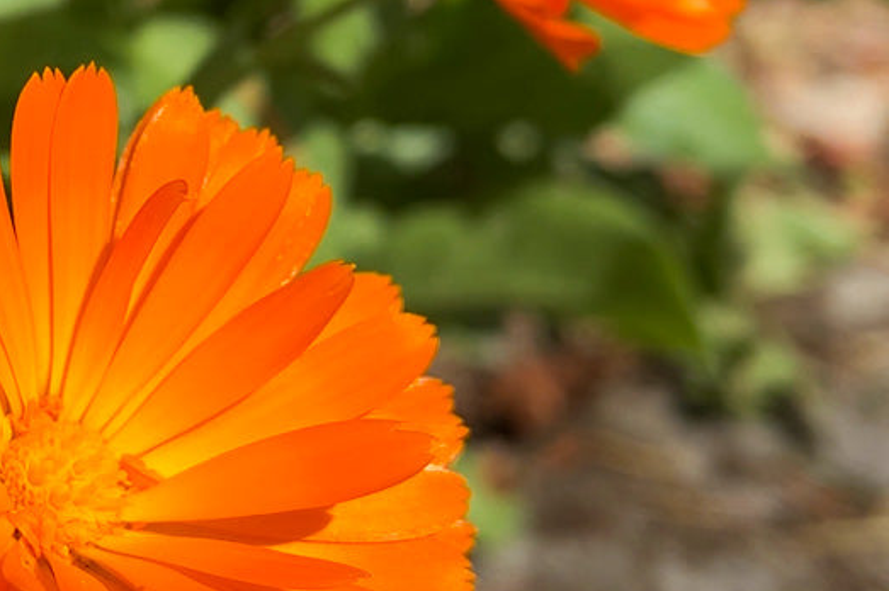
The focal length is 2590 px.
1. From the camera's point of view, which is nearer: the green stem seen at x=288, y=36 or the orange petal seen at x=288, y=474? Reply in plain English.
The orange petal is the nearer one.
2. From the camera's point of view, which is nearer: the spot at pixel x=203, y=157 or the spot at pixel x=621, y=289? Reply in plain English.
The spot at pixel x=203, y=157 is the nearer one.
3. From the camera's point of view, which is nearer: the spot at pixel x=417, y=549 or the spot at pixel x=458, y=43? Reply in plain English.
The spot at pixel x=417, y=549 is the nearer one.
